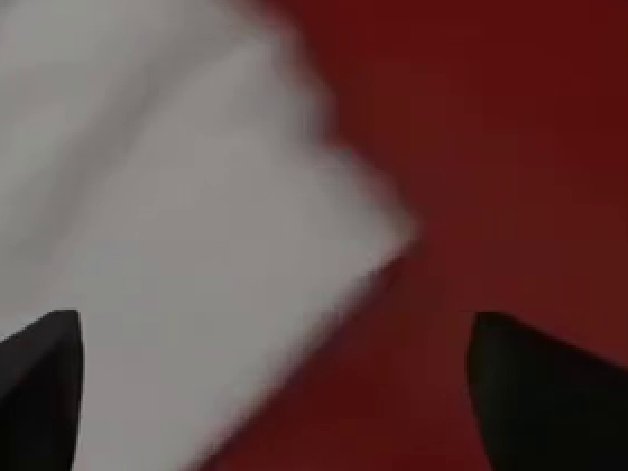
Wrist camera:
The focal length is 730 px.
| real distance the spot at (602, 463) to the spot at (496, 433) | 2.2 centimetres |
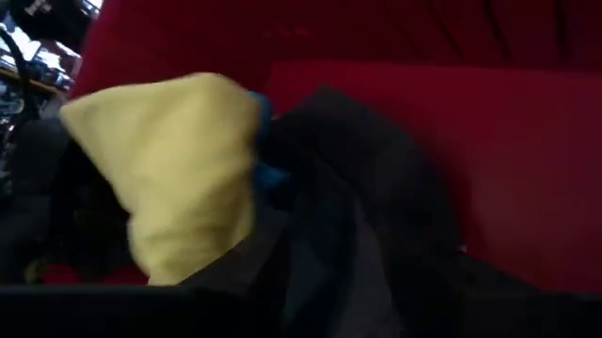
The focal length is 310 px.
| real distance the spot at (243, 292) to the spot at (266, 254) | 1.7 centimetres |
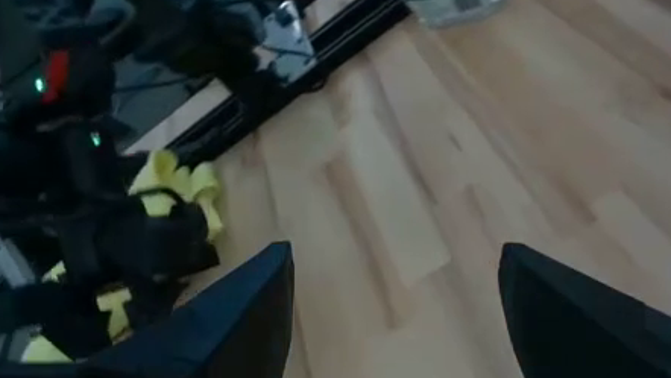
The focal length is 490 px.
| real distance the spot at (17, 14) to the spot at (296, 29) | 33.7 centimetres |
